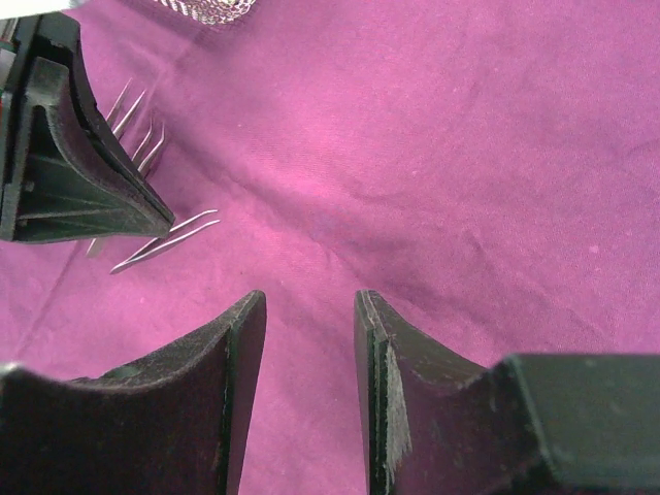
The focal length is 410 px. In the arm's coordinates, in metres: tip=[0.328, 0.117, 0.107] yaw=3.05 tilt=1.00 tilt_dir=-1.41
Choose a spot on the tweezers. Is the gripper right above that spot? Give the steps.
Tweezers: pixel (157, 246)
Where the gripper would land: (368, 291)
Offset right in the picture ≈ -0.152 m
Offset up in the picture ≈ 0.030 m
Picture right, in the arm's axes = (cos(yaw), sin(yaw)) = (cos(3.05), sin(3.05)) = (-0.996, 0.091)
Picture up, in the arm's axes = (-sin(yaw), cos(yaw)) = (-0.091, -0.996)
Move = offset right * picture right + offset up * picture up = -0.152 * (-0.996, 0.091) + 0.030 * (-0.091, -0.996) = (0.149, -0.044) m
Goal = tip + move = (0.328, 0.117) + (0.149, -0.044) = (0.477, 0.073) m
Length of the move = sqrt(0.149^2 + (-0.044)^2) = 0.155 m
Lined up (within 0.02 m)? 0.155 >= 0.02, so no
